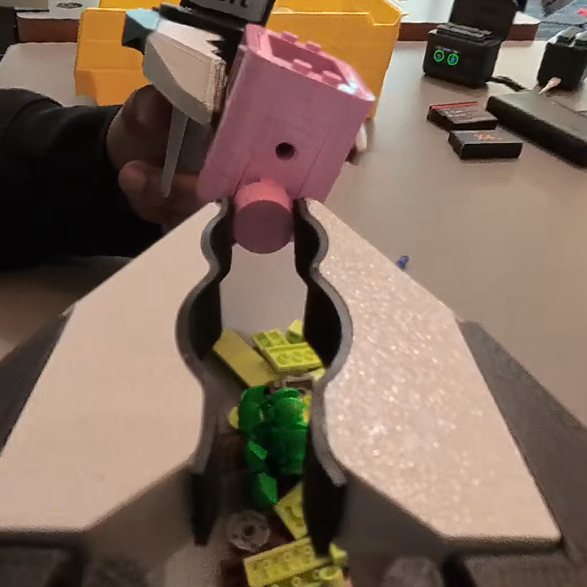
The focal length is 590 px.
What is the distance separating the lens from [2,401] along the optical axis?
7.8 centimetres

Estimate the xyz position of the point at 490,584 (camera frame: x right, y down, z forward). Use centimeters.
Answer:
(2.0, 2.9, 6.3)

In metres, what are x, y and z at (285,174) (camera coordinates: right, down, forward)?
(-0.003, -0.032, 0.153)

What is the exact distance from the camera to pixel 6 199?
1.081ft

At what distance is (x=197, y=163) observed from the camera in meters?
0.269

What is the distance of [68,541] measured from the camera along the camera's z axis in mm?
64

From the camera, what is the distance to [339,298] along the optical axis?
100 millimetres

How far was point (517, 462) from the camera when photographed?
7.4cm

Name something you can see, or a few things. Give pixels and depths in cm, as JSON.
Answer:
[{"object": "block", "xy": [286, 124], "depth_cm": 14.5}, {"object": "yellow bin", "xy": [331, 19], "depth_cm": 49.7}]

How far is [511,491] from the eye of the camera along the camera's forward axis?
71 millimetres

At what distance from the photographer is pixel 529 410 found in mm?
81

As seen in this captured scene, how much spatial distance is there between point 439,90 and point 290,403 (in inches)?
21.27
